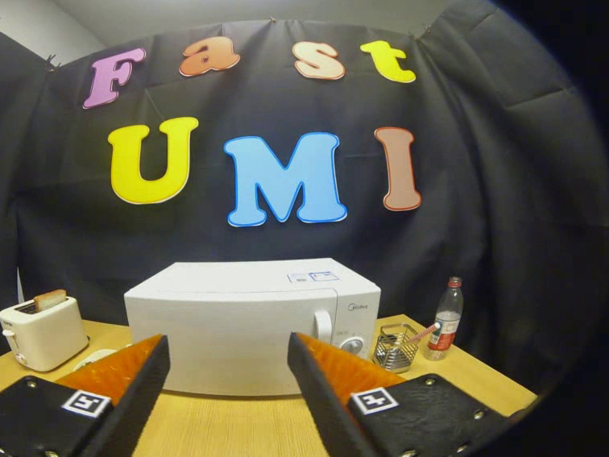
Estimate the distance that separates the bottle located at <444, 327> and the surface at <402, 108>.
77.3 centimetres
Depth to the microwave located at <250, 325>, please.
34.0 centimetres
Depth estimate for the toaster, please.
29.0 centimetres
